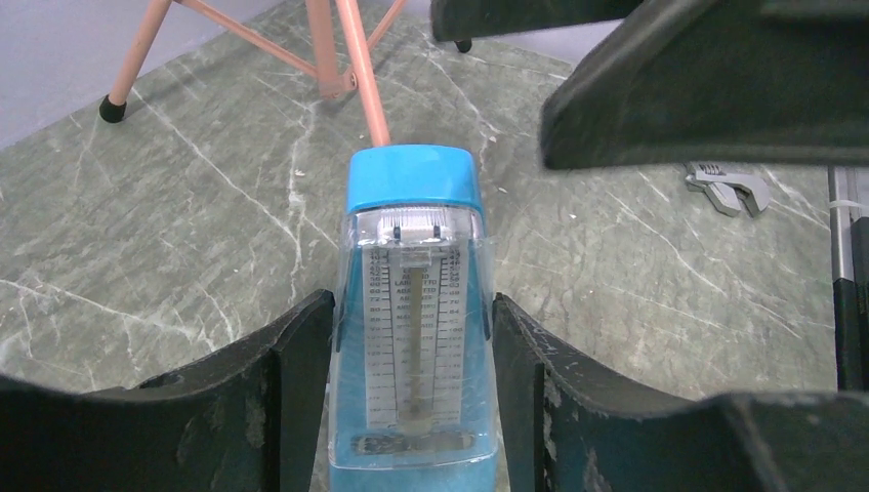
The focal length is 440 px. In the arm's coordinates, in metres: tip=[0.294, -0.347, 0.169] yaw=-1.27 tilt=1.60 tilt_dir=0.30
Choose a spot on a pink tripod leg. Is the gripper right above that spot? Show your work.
Pink tripod leg: at (113, 107)
Spot straight below the gripper: (415, 300)
Gap right in the image ≈ -0.303 m
Gap up in the image ≈ 0.296 m
Image right, in the arm's axes = (cos(yaw), sin(yaw)) = (cos(-1.27), sin(-1.27)) = (0.296, -0.955)
Image up, in the arm's axes = (-sin(yaw), cos(yaw)) = (0.955, 0.296)
Move = gap right * image right + gap up * image up = -0.303 * (0.296, -0.955) + 0.296 * (0.955, 0.296) = (0.193, 0.377) m
New position = tip + move = (0.294, -0.347) + (0.193, 0.377) = (0.487, 0.030) m
Distance to move = sqrt(0.193^2 + 0.377^2) = 0.424 m
Lined up (within 0.02 m)? 0.424 >= 0.02, so no
